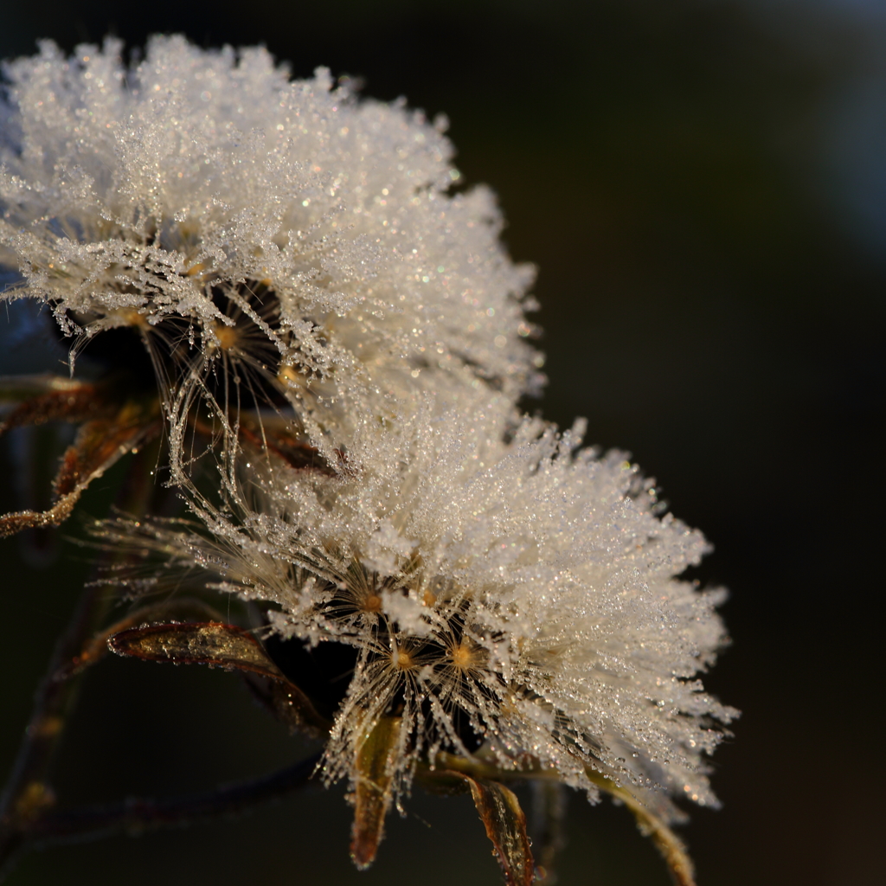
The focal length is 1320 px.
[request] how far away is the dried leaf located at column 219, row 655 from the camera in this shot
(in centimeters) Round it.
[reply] 4
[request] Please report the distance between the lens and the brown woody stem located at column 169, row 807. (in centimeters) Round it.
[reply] 5
